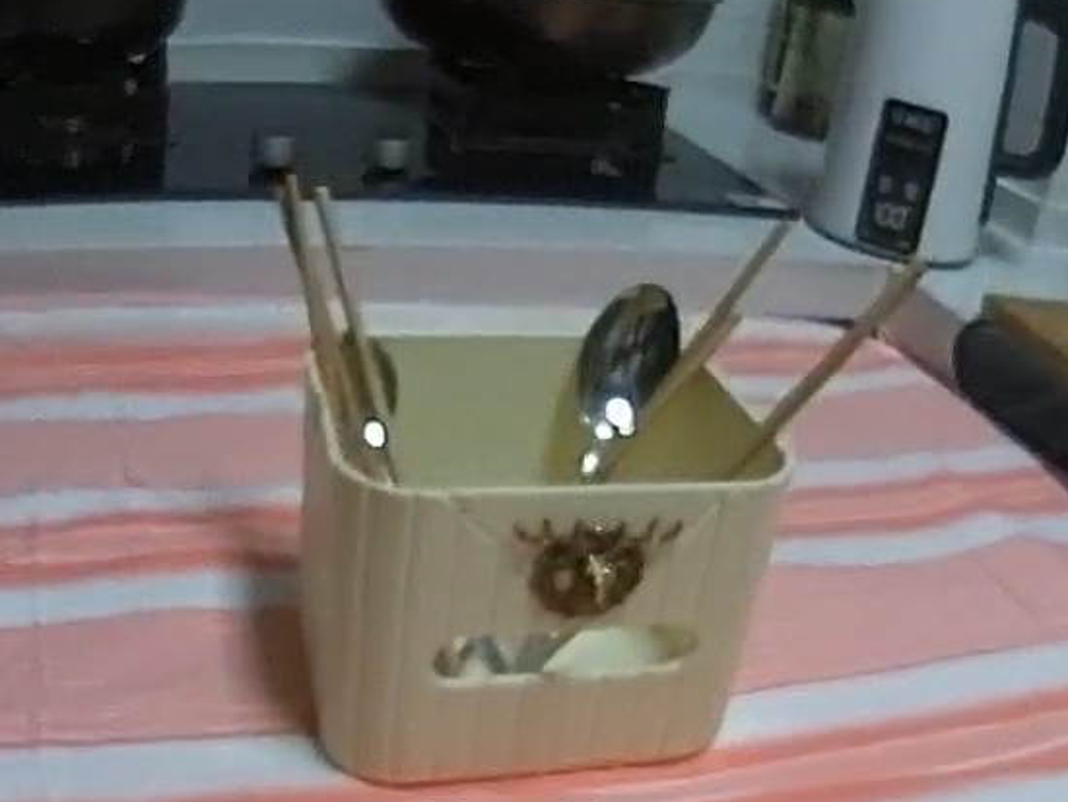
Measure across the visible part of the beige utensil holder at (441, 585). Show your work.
Actual size ≈ 17.8 cm
Opposite edges: (545, 336), (545, 771)
Size in pixels = 771 − 336 = 435 px
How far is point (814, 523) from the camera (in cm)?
62.5
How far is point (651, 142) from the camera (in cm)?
103.5
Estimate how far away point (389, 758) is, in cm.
42.4
